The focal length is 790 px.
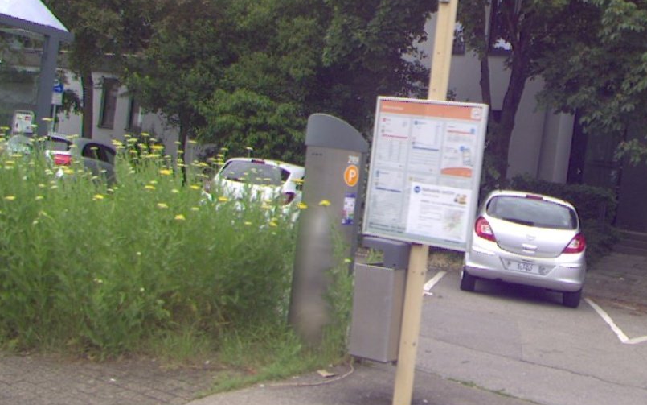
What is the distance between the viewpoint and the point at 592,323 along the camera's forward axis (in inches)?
370

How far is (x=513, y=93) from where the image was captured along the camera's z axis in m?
17.6

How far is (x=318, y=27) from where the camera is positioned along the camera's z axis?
59.9 feet

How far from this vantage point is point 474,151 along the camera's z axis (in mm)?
4512

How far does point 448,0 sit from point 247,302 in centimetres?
265

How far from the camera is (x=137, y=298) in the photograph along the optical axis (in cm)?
557

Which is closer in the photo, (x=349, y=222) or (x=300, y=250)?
(x=349, y=222)

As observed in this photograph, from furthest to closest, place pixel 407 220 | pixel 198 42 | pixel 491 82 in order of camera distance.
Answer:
pixel 491 82 → pixel 198 42 → pixel 407 220

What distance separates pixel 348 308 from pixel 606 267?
1142 centimetres

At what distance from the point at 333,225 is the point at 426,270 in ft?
3.62

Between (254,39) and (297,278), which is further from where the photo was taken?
(254,39)

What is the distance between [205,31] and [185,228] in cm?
1430

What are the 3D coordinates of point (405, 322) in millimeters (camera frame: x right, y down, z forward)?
(504, 703, 4828)

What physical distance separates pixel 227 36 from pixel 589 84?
31.8 ft

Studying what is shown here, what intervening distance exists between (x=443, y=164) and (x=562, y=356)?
11.1 feet

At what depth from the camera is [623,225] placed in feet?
63.3

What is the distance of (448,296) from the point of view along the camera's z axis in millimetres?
10091

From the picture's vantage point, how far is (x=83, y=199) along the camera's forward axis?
568cm

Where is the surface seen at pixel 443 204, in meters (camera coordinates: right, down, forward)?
(0.72, 0.01, 4.69)

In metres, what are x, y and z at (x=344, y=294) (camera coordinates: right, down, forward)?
(0.16, 0.62, 5.62)

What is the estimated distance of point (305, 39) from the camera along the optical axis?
59.2 feet

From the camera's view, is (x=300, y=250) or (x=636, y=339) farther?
(x=636, y=339)

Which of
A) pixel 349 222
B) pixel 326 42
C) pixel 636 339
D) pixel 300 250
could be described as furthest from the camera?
pixel 326 42
